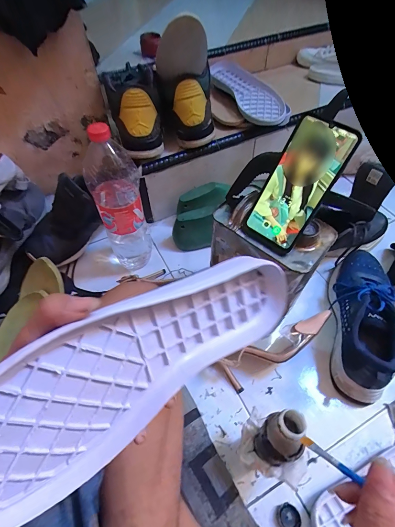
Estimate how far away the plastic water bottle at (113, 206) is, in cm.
55.5
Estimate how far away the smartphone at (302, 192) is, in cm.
37.2
